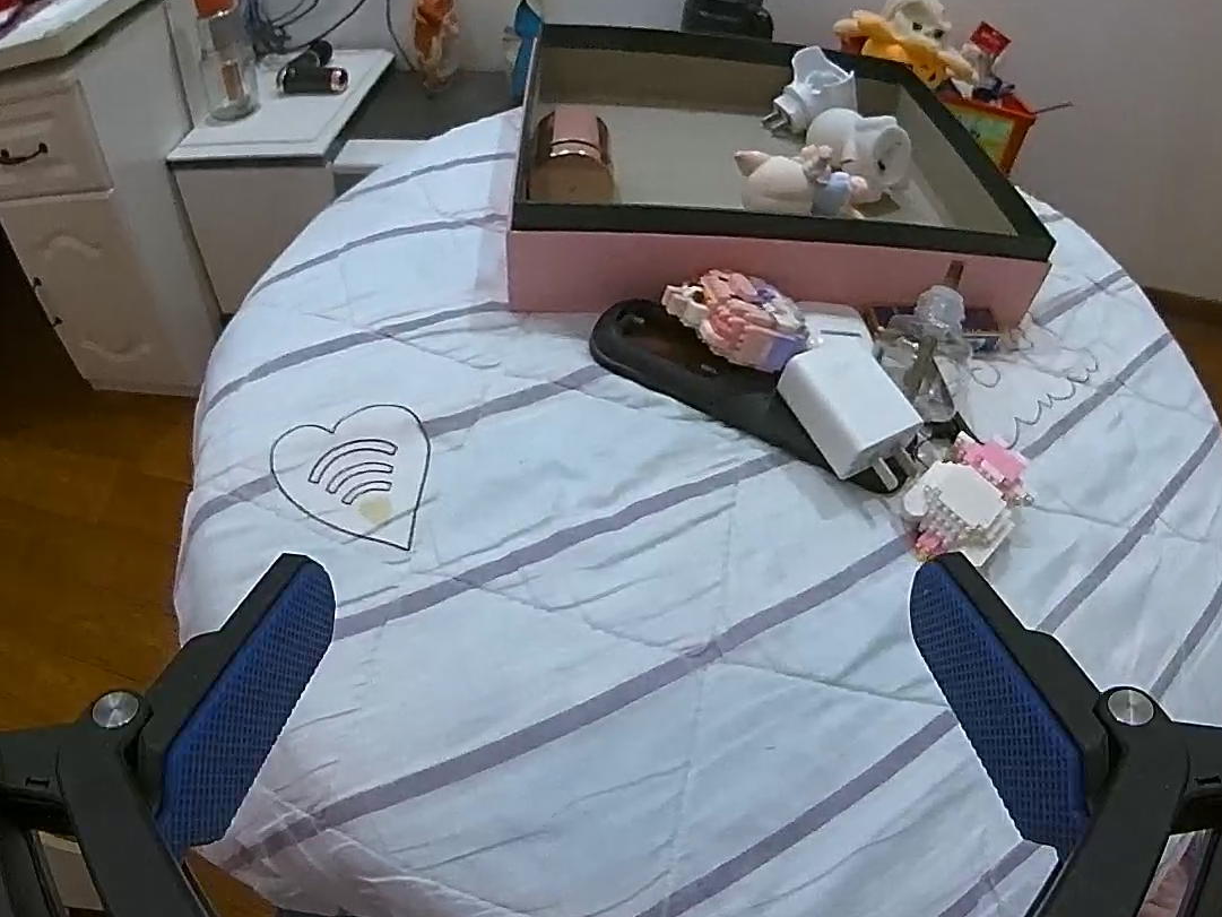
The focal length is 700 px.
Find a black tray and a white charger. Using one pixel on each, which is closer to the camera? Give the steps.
Black tray: at (678, 365), depth ≈ 29.6 cm
White charger: at (847, 406), depth ≈ 26.2 cm
Compare the depths: 26.2 < 29.6
Closer: white charger
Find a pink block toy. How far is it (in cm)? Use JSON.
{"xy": [741, 316], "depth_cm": 28.1}
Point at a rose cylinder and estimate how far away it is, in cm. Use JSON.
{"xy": [572, 156], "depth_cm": 34.2}
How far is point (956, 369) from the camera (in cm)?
29.7
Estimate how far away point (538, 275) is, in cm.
31.4
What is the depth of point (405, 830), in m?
0.169
